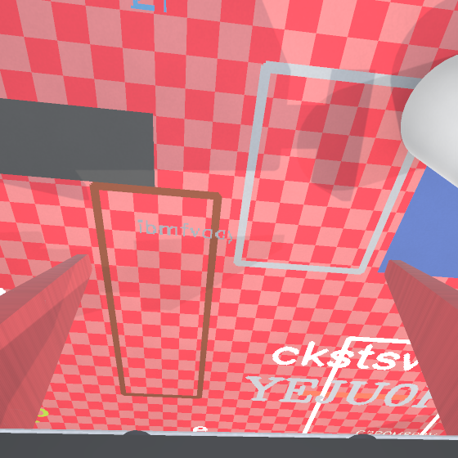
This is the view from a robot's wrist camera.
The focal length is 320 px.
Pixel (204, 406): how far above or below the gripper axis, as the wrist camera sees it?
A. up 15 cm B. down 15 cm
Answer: B. down 15 cm
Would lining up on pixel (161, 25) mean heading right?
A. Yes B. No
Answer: B. No
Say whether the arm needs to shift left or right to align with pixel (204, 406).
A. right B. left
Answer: B. left
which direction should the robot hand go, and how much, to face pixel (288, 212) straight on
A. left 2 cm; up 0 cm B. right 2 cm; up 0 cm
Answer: B. right 2 cm; up 0 cm
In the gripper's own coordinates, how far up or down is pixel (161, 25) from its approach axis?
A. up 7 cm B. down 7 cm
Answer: A. up 7 cm
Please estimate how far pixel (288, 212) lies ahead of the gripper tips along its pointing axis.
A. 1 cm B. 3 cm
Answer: B. 3 cm
